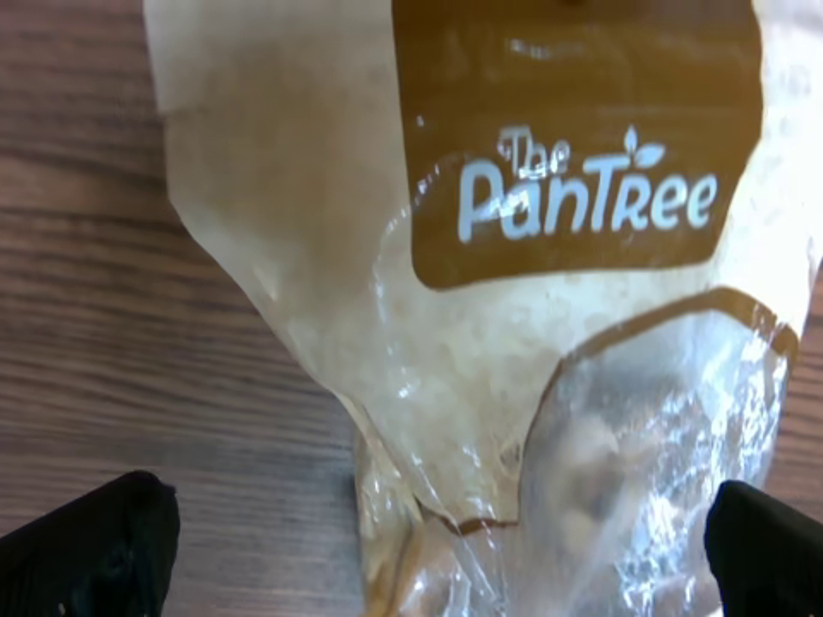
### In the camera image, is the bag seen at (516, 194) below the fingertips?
No.

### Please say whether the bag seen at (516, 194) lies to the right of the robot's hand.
Yes.

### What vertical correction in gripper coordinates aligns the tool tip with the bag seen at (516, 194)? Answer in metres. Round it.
Up by 0.05 metres.

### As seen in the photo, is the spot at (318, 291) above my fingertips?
Yes.

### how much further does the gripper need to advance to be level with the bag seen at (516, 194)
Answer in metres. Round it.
0.02 metres.

